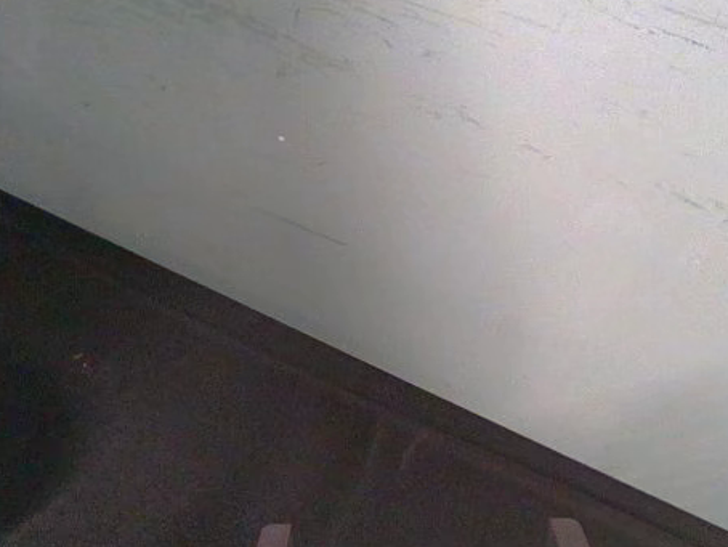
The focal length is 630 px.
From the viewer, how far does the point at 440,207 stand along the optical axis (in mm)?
685

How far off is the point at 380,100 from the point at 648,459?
0.494 meters

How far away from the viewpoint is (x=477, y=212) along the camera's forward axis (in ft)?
2.210

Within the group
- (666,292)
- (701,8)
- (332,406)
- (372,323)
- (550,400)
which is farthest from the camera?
(372,323)

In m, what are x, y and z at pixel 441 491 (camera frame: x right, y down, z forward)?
(0.042, 0.118, 0.333)

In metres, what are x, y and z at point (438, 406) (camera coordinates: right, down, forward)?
(0.048, 0.086, 0.401)

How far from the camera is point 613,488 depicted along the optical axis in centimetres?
37.0

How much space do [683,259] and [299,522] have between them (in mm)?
496

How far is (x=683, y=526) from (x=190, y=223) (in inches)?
24.99

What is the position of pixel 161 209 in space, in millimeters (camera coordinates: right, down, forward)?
(-255, -80, 806)

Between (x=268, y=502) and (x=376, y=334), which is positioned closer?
(x=268, y=502)

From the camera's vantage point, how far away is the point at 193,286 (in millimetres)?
441

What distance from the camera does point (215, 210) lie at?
780mm

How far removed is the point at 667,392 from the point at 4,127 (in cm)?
88.3

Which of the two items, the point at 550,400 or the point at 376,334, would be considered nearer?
the point at 550,400

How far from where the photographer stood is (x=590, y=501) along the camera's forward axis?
357 millimetres

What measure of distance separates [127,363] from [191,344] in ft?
0.138

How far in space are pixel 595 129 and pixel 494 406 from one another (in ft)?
1.078

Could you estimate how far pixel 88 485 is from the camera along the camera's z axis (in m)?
0.274

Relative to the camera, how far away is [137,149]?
0.791 m

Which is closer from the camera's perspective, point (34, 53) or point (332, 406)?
point (332, 406)

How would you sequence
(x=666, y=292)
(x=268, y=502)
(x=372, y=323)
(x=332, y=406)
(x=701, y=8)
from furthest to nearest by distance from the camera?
(x=372, y=323)
(x=666, y=292)
(x=701, y=8)
(x=332, y=406)
(x=268, y=502)

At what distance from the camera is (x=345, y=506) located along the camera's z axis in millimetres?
306
